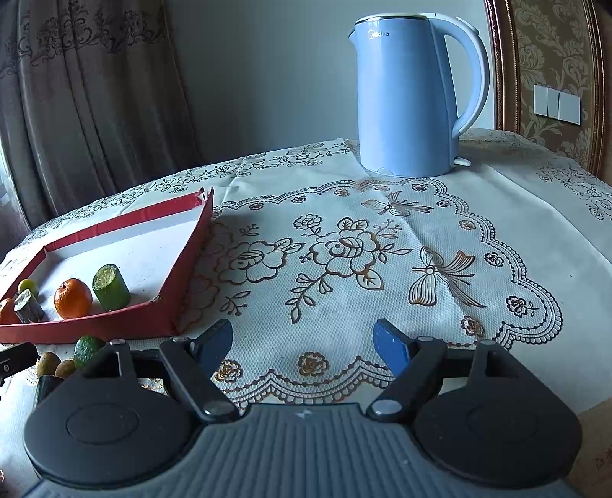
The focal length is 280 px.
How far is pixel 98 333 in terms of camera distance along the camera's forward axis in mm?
176

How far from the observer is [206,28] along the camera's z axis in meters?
0.854

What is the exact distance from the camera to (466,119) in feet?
0.979

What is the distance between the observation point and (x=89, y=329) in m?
0.172

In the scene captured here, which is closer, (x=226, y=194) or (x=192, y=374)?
(x=192, y=374)

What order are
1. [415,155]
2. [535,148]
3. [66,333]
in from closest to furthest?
[66,333]
[415,155]
[535,148]

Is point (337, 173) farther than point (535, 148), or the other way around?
point (535, 148)

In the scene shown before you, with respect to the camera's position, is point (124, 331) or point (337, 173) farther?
point (337, 173)

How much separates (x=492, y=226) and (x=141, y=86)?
1264 millimetres

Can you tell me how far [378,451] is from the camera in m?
0.043

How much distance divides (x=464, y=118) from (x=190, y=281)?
376 millimetres

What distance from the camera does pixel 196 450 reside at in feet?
0.138

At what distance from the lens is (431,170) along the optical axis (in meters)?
0.347

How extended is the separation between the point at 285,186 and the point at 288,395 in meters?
0.290

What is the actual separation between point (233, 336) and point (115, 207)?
455mm

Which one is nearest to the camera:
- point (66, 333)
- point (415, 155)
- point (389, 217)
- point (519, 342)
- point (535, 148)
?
point (519, 342)

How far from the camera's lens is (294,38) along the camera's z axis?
79.1 cm

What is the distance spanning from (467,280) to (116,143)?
3.564 ft

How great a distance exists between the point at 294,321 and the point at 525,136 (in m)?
0.860

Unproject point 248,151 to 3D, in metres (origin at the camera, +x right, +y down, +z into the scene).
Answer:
(-0.231, -0.433, 1.136)

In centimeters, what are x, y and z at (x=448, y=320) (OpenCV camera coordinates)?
(9.3, 4.2, 16.3)

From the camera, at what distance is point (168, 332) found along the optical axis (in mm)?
184

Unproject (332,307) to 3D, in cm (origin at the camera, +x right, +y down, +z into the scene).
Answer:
(2.0, 3.6, 19.4)
